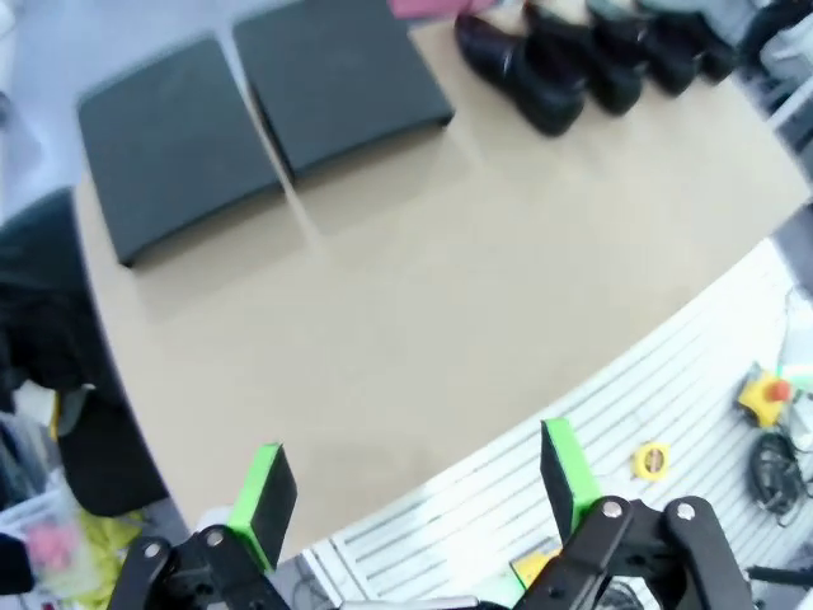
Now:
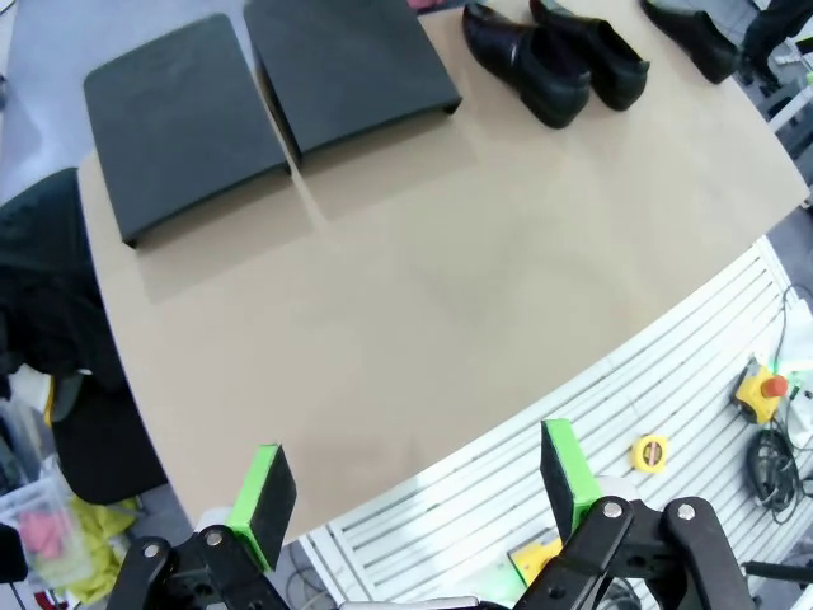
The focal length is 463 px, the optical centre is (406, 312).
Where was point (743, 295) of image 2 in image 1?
[745, 298]
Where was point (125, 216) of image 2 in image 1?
[120, 237]
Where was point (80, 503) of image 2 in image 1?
[87, 516]
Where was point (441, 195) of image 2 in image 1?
[436, 208]
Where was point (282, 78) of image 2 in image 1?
[274, 94]
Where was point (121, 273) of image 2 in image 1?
[118, 293]
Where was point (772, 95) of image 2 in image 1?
[771, 92]
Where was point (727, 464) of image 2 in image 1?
[730, 469]
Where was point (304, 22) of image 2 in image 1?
[294, 37]
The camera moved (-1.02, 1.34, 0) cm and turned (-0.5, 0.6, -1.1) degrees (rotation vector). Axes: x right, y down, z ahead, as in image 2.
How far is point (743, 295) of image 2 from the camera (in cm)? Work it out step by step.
In image 1: (745, 298)
Lens distortion: too large to triangulate
Depth by eye ≈ 73.6 cm
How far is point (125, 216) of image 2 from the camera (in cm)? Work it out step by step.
In image 1: (120, 237)
Lens distortion: too large to triangulate
Depth by eye ≈ 45.3 cm
